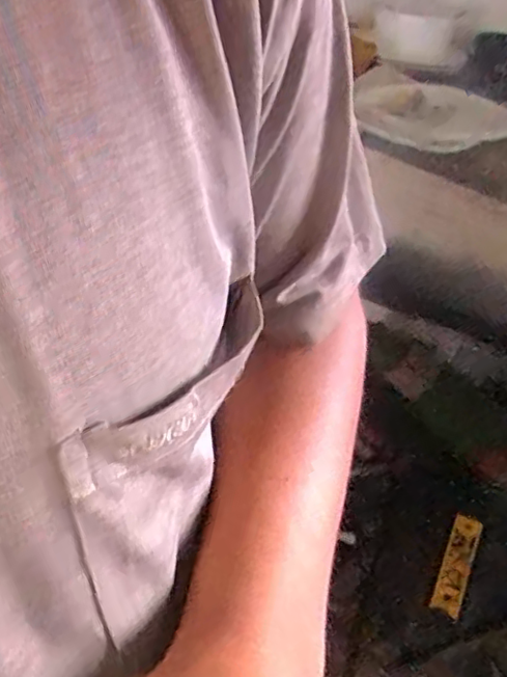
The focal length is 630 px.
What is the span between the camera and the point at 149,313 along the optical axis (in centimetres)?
17.2

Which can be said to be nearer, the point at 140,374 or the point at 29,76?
the point at 29,76

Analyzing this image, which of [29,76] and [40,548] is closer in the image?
[29,76]

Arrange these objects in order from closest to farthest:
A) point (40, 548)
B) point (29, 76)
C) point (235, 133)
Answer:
point (29, 76)
point (40, 548)
point (235, 133)

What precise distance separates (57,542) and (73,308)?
68 mm

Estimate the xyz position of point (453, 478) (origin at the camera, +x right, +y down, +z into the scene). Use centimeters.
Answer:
(41.3, 29.4, 140.8)

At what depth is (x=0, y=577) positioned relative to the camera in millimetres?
163

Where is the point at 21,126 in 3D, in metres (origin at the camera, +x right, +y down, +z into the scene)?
(-0.056, -0.051, 0.146)

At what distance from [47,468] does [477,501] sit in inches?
52.84

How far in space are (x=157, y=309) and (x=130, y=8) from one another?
0.264 feet

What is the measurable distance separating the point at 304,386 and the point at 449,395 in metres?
1.226

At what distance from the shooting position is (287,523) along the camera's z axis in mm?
243

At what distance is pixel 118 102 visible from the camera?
16.2 centimetres

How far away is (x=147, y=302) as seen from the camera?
0.563 feet

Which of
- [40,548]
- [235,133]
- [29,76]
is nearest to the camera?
[29,76]

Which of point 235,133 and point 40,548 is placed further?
point 235,133

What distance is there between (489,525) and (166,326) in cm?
131.3

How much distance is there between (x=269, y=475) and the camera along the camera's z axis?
0.261 m

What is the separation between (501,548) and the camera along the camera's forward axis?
1.307 meters

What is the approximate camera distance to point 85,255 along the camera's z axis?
0.156 meters

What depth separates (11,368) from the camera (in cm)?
14.7

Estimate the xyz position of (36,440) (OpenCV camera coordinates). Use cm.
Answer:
(-5.5, 2.6, 15.4)

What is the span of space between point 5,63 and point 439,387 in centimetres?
141.0
